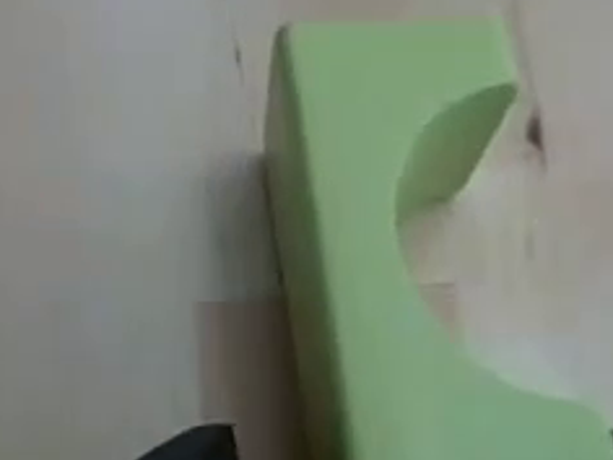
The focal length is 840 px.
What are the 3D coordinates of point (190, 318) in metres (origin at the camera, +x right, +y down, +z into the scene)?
(-0.015, 0.012, 0.115)

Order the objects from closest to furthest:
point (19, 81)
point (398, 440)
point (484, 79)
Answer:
point (398, 440) < point (484, 79) < point (19, 81)

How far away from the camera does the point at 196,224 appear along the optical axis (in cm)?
12.1

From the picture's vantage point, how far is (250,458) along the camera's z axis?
10.7cm

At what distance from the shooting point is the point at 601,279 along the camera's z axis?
0.125 metres

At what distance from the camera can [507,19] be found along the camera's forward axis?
0.144m

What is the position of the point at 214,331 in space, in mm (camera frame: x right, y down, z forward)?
(-12, 14, 114)

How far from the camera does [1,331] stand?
111 millimetres

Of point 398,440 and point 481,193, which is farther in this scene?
point 481,193

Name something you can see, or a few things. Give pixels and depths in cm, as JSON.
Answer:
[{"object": "light-green arch block", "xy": [396, 287], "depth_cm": 8.8}]

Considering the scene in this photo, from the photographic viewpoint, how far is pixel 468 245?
12.4cm

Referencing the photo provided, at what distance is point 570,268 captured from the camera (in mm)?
125

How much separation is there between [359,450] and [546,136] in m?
0.074

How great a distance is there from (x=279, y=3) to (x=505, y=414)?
0.271 feet

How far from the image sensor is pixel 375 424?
0.081 metres

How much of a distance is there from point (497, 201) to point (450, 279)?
0.016 meters

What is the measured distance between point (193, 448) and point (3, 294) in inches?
1.39

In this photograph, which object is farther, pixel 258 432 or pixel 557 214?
pixel 557 214
